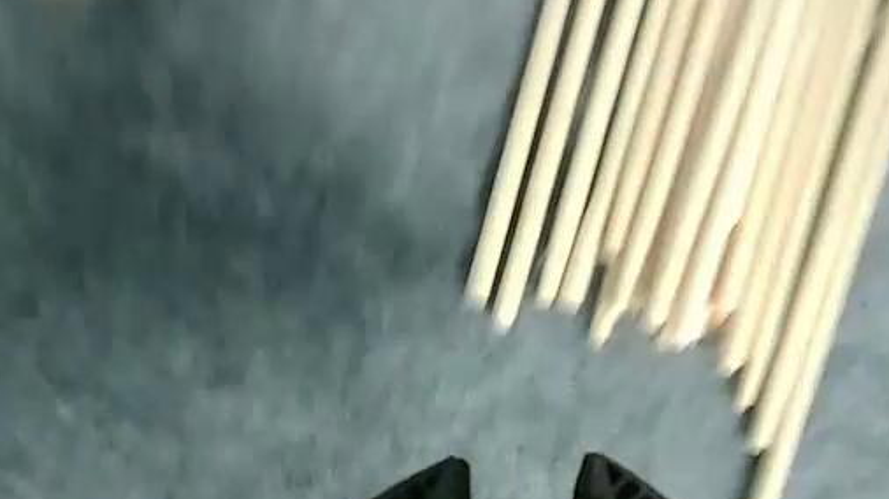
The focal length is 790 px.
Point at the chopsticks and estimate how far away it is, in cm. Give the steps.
Position in the image: (700, 153)
Opposite edges: (510, 121), (867, 234)
Size in pixels = √((867 - 510)² + (234 - 121)²) = 374 px
Physical size ≈ 8.9 cm
Distance = focal length × physical size / size in pixels = 790 × 8.9 / 374 = 18.8 cm
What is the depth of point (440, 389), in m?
0.179
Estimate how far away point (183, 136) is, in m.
0.175
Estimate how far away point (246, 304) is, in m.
0.174
